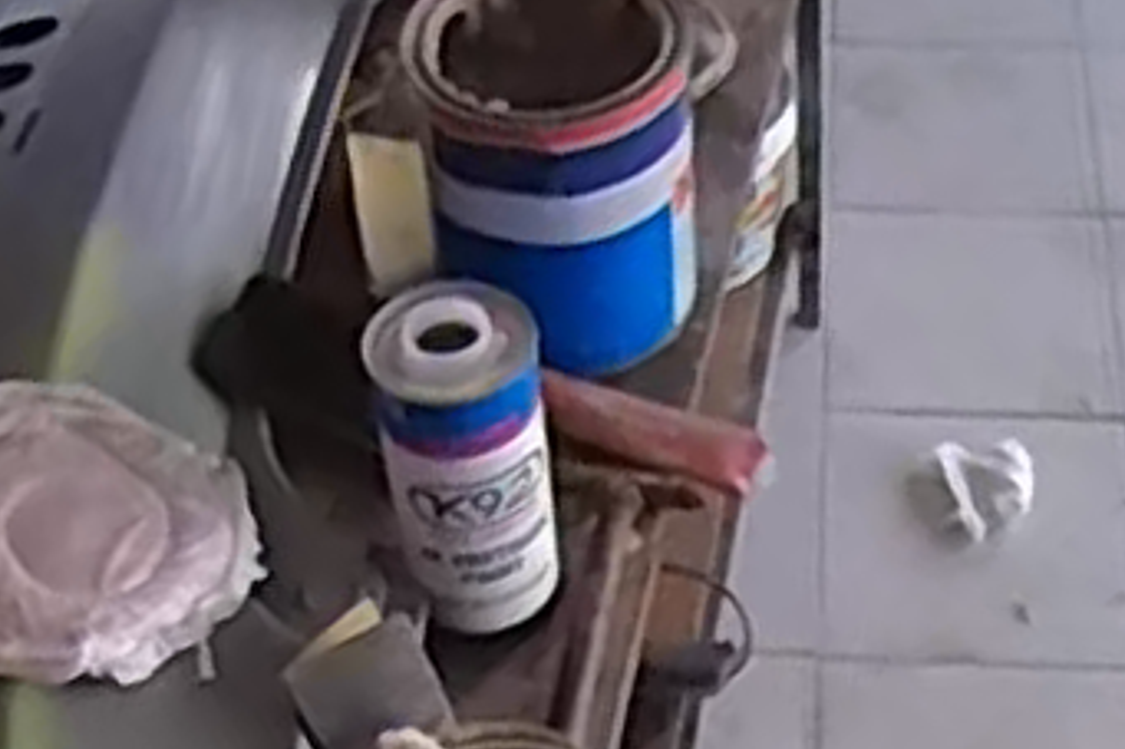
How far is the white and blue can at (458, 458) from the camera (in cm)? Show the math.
Endpoints: (436, 280), (504, 634)
True size ≈ 18.8 cm
Size in pixels = √((504 − 436)² + (634 − 280)²) = 360 px
Focal length ≈ 2010 px
Distance = focal length × true size ÷ size in pixels = 2010 × 18.8 ÷ 360 = 105.0 cm
